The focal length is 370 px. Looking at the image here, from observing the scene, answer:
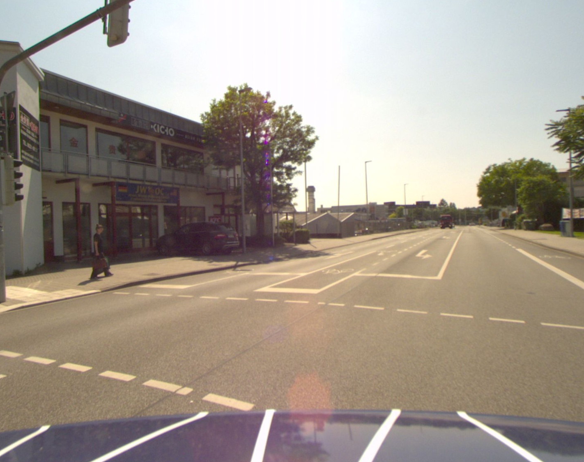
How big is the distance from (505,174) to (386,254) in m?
56.0

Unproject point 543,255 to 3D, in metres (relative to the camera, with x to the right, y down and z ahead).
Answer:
(10.62, 1.04, 16.64)

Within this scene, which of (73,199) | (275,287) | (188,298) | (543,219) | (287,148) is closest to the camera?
(188,298)

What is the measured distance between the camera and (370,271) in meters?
12.2

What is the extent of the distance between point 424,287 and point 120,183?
15.4 metres

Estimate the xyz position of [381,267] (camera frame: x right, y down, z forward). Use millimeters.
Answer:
(2967, 1237, 12907)

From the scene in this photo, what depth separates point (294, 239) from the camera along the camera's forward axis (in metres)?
26.5

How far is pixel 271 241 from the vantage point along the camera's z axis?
25.7m

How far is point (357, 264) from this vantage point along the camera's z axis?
14.5 metres

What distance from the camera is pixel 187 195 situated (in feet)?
83.1

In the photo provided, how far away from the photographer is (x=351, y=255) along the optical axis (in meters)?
18.5

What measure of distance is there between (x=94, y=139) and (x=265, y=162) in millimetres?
11865

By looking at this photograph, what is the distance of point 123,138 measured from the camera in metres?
22.0

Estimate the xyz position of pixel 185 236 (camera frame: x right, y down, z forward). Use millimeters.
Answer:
(-5722, 266, 19376)

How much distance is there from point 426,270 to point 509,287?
312cm

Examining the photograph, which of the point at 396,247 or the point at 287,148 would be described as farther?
the point at 287,148

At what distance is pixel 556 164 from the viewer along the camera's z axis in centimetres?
6340

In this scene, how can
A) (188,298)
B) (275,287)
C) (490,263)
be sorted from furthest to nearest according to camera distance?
(490,263) → (275,287) → (188,298)

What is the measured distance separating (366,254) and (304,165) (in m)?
13.7

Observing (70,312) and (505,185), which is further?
(505,185)

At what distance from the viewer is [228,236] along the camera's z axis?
62.5ft

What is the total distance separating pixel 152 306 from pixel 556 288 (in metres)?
9.26
